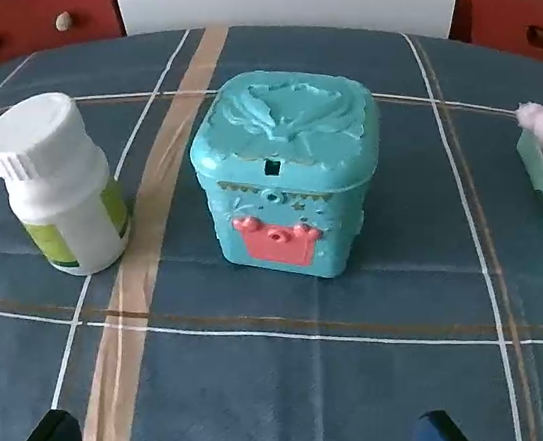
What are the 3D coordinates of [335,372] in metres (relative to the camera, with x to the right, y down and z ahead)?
(0.031, 0.071, 0.197)

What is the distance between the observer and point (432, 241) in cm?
24.7

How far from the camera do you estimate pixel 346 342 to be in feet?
0.681

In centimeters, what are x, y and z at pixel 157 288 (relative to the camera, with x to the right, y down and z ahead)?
(-6.3, 3.7, 23.3)

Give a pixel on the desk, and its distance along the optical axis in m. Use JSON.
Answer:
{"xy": [282, 376], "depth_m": 0.197}

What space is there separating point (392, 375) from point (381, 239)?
8.3 cm

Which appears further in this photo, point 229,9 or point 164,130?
point 229,9

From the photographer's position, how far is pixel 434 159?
294 mm

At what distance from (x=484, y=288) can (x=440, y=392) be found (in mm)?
70

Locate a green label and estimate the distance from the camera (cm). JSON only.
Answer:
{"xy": [50, 243], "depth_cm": 21.4}

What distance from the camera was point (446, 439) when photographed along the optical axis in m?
0.085

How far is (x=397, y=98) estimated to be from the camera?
34.5 centimetres

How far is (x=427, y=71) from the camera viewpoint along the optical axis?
0.379 meters

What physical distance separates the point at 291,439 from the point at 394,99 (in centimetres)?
27.5

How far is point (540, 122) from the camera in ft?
0.830

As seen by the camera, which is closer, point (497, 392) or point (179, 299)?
point (497, 392)

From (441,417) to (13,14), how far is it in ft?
2.096

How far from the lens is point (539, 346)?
20.0 centimetres

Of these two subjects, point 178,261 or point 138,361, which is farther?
point 178,261
